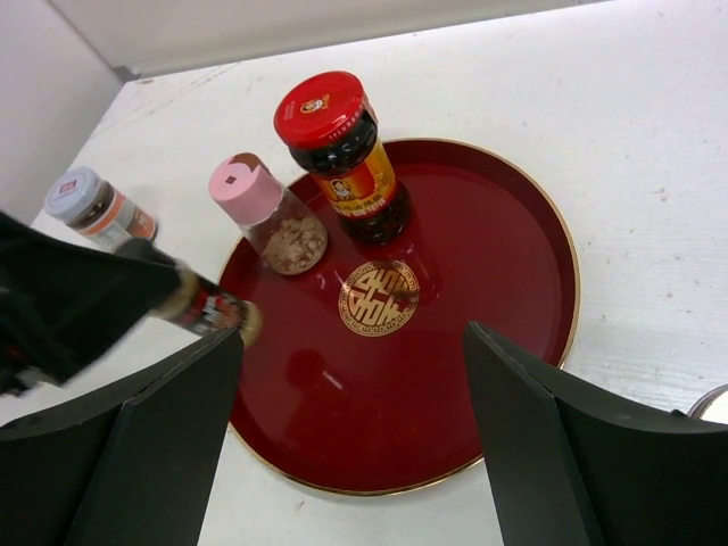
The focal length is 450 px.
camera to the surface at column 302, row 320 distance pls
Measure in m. 0.386 m
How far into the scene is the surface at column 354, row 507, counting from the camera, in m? 0.303 m
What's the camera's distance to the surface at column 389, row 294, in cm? 36.7 cm
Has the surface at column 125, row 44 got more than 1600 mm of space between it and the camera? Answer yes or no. No
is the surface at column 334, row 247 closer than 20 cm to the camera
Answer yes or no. No
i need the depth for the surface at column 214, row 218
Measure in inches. 19.4 in
